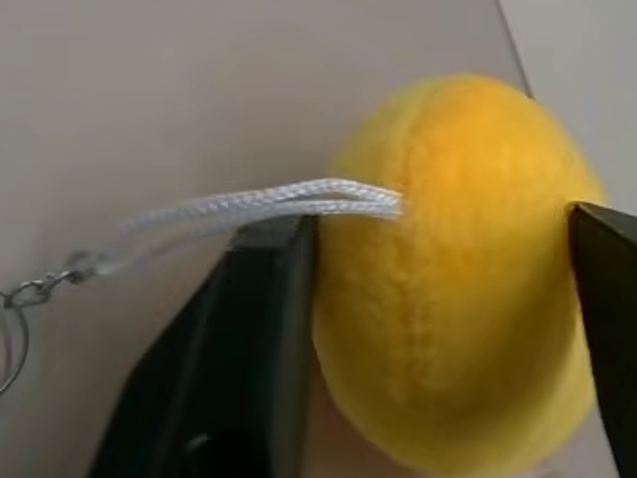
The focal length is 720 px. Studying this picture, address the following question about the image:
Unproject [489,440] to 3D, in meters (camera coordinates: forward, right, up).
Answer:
(0.101, 0.024, -0.028)

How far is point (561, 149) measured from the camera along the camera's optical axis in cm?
10.5

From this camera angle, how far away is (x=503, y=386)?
9.8 centimetres

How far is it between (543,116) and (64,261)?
0.074m

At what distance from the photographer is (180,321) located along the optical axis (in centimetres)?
8.3

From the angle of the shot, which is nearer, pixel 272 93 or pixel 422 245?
pixel 422 245

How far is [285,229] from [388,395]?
0.027 meters

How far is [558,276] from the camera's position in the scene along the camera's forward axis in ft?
0.324

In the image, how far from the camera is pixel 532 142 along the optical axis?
101mm

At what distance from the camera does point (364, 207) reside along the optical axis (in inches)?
3.66

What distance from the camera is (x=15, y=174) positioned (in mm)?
101

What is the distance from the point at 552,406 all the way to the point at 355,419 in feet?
0.094

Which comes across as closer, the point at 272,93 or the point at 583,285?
the point at 583,285

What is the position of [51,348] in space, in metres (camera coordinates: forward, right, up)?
(0.103, -0.036, -0.015)

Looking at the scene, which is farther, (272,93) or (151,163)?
(272,93)

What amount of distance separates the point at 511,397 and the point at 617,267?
2.5 centimetres

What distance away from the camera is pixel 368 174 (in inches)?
3.87

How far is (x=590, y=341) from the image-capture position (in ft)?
0.310

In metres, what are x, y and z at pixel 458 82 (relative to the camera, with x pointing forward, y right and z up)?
(0.105, 0.021, 0.024)

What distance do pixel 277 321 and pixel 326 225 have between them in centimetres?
2.6

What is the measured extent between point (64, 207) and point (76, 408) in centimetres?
2.8
